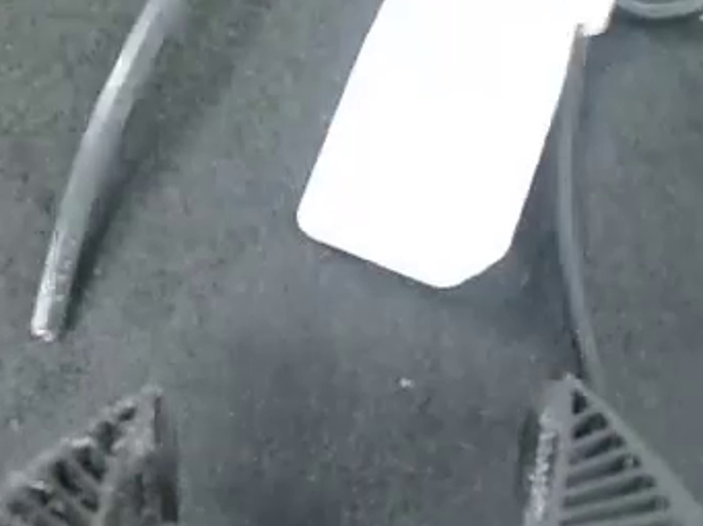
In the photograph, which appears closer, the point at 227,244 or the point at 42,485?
the point at 42,485

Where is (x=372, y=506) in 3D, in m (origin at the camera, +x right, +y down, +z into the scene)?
(0.003, 0.039, 0.150)

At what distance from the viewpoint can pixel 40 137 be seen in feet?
0.495

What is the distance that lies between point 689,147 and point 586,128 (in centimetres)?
1.9

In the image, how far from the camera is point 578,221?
0.169 metres

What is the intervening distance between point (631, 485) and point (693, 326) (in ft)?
0.225

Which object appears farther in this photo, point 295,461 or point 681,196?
point 681,196

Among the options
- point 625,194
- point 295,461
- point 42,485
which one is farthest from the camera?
point 625,194

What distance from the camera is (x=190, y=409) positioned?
0.483ft

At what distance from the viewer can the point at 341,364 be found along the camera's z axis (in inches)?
6.07

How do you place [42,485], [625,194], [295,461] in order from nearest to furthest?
[42,485] < [295,461] < [625,194]

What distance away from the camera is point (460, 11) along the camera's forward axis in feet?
0.502

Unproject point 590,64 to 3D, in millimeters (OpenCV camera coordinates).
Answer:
(42, -35, 175)

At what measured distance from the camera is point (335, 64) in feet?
0.541

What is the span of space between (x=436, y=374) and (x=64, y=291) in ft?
0.205

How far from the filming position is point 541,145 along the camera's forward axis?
15.2 cm

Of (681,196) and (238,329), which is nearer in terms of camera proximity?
(238,329)

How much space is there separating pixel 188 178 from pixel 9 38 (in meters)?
0.038

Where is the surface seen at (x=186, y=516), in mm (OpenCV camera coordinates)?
(-26, 40, 144)

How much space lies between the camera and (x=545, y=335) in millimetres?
163

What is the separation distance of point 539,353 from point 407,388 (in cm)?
2.4

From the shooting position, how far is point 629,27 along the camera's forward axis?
0.585 ft
